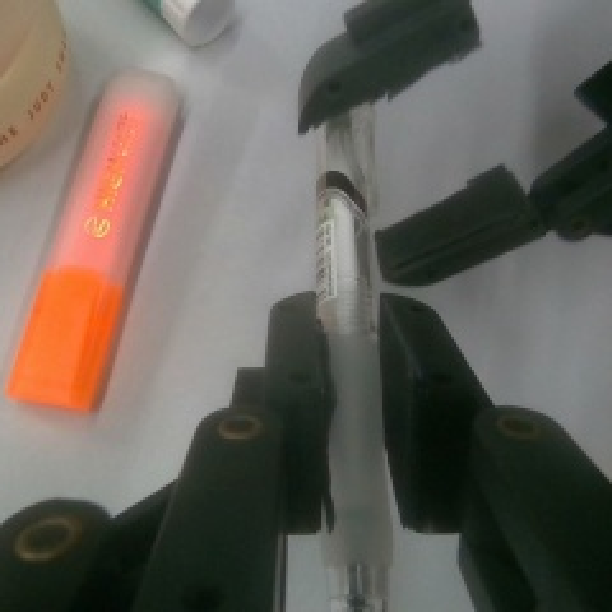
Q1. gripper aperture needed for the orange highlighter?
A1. roughly 25 mm

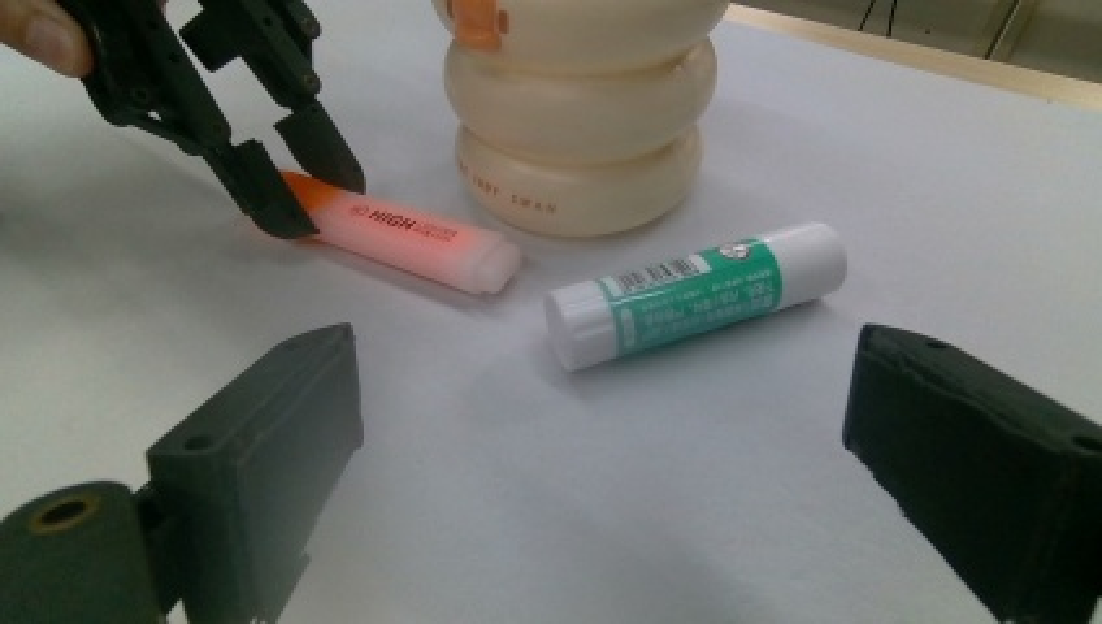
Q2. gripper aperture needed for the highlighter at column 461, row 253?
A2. roughly 23 mm

